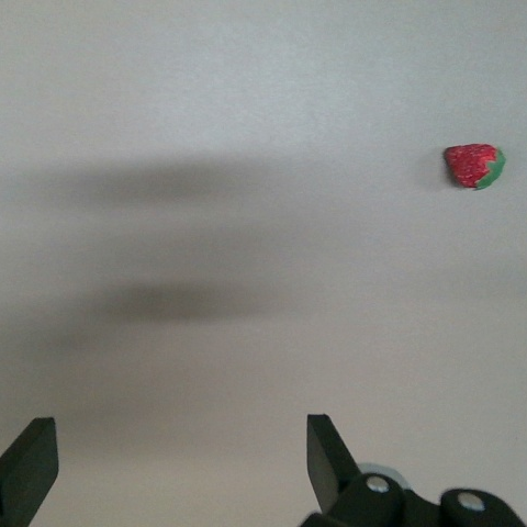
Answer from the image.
- Is the bumpy red strawberry to the gripper's left or to its right?
- For the bumpy red strawberry, it's right.
- if the hand moves 21 centimeters straight ahead, does it still fall short of the bumpy red strawberry
(Y/N)
- N
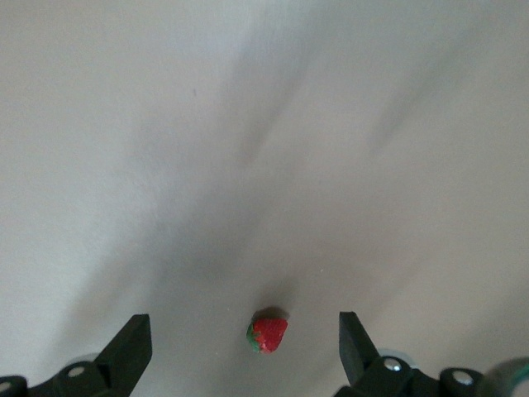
- Is the bumpy red strawberry to the gripper's left or to its right?
- For the bumpy red strawberry, it's right.
- if the hand moves 20 centimeters straight ahead, does it still fall short of the bumpy red strawberry
(Y/N)
- N
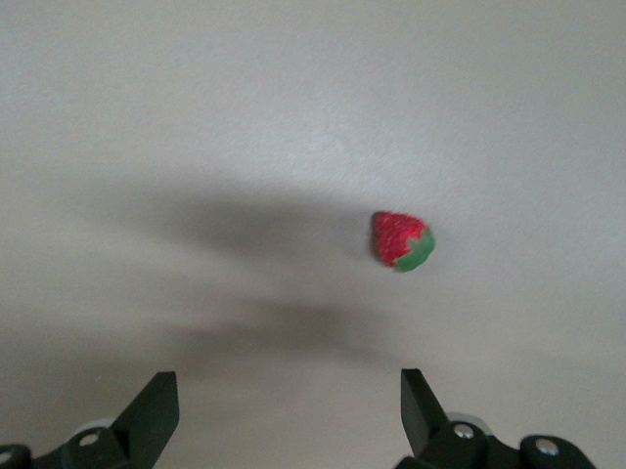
- Is the bumpy red strawberry to the gripper's left or to its right?
- For the bumpy red strawberry, it's right.
- if the hand moves 3 centimeters straight ahead, does it still fall short of the bumpy red strawberry
(Y/N)
- Y
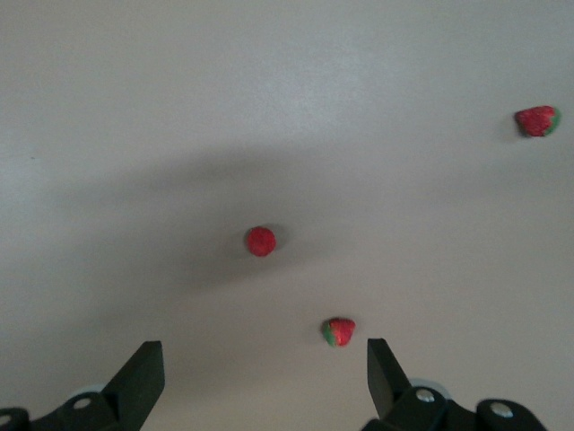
- Is the red strawberry at 539,120 to the gripper's left or to its right?
- For the red strawberry at 539,120, it's right.
- if the hand moves 15 centimeters straight ahead, does it still fall short of the red strawberry at 539,120
(Y/N)
- Y
